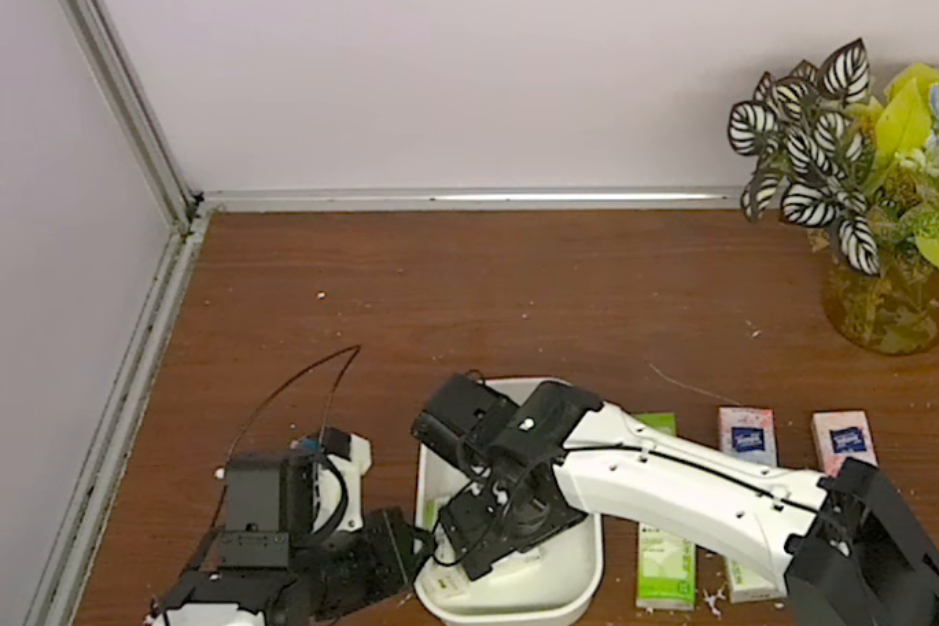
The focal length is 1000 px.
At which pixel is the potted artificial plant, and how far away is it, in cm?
(899, 194), 93.0 cm
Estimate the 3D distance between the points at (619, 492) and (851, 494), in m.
0.150
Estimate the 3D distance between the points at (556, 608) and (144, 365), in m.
0.589
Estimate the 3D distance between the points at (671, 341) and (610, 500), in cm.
45.5
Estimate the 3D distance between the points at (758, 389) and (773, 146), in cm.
27.0
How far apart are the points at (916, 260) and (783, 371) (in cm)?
20.8
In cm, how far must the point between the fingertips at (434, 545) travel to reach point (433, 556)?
2.3
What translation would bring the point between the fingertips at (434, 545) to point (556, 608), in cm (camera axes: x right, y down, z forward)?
11.0, 4.3, -4.1
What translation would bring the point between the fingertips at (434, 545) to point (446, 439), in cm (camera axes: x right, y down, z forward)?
3.0, -11.3, -12.4
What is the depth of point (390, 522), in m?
0.791
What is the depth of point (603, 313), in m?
1.133
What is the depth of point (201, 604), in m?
0.622
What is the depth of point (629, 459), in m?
0.652
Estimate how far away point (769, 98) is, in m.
0.966
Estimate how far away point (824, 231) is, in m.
0.927
